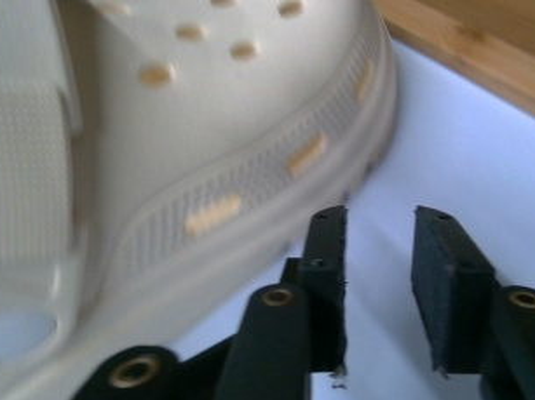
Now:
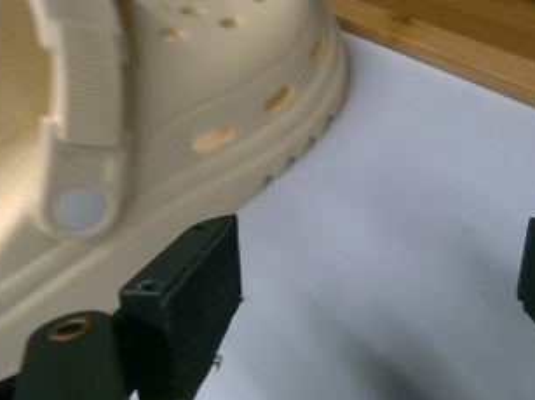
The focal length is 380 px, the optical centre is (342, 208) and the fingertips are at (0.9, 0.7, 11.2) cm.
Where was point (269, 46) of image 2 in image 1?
[297, 84]
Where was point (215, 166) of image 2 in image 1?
[215, 244]
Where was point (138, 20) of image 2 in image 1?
[108, 53]
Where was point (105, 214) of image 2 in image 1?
[53, 333]
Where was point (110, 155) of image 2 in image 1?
[58, 262]
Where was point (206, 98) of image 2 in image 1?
[204, 164]
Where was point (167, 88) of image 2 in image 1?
[147, 157]
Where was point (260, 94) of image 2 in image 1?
[281, 152]
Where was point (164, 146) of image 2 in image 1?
[143, 233]
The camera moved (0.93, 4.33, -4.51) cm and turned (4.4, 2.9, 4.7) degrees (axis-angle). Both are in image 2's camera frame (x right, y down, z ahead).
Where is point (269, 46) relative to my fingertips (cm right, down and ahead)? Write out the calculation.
Same point in image 1: (297, 84)
Lens distortion: small
With the camera's turn undone = (297, 84) rotated by (-4.4, -2.9, -4.7) degrees = (270, 119)
Shift in y = 119 - 46 = 73 px
Pixels from centre = 119 - 208 = -89 px
Depth = (focal length * move down - pixels from centre * move ahead) / shift = (380 * 4.33 - (-89) * (-4.51)) / 73 = (1645.4 - 401.39) / 73 = 1244.01 / 73 = 17.0 cm
Right of the camera = (x - centre x) * depth / focal length = (269 - 342) * 17.0 / 380 = -3.3 cm
Down from the camera = (y - centre y) * depth / focal length = (46 - 208) * 17.0 / 380 = -7.2 cm
From the fingertips = (right, down, depth) - fingertips = (-3.3, -7.2, 17.0) - (0.9, 0.7, 11.2) = (-4.2, -7.9, 5.8) cm
Between the fingers? no
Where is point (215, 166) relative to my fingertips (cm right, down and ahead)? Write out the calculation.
Same point in image 1: (215, 244)
Lens distortion: small
With the camera's turn undone = (215, 244) rotated by (-4.4, -2.9, -4.7) degrees = (196, 286)
Shift in y = 286 - 166 = 120 px
Pixels from centre = 286 - 208 = 78 px
Depth = (focal length * move down - pixels from centre * move ahead) / shift = (380 * 4.33 - 78 * (-4.51)) / 120 = (1645.4 - (-351.78)) / 120 = 1997.18 / 120 = 16.6 cm
Right of the camera = (x - centre x) * depth / focal length = (215 - 342) * 16.6 / 380 = -5.5 cm
Down from the camera = (y - centre y) * depth / focal length = (166 - 208) * 16.6 / 380 = -1.8 cm
From the fingertips = (right, down, depth) - fingertips = (-5.5, -1.8, 16.6) - (0.9, 0.7, 11.2) = (-6.4, -2.5, 5.4) cm
Between the fingers? no
